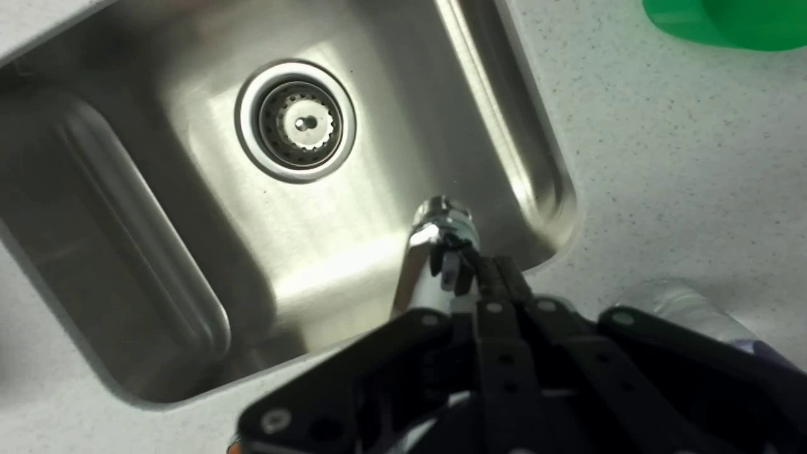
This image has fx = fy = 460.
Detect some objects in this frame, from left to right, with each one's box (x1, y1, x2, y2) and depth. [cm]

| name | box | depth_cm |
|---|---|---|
| stainless steel sink | [0, 0, 577, 402] | 47.4 |
| metal sink strainer | [236, 62, 356, 182] | 46.4 |
| clear plastic bottle | [615, 279, 794, 367] | 29.0 |

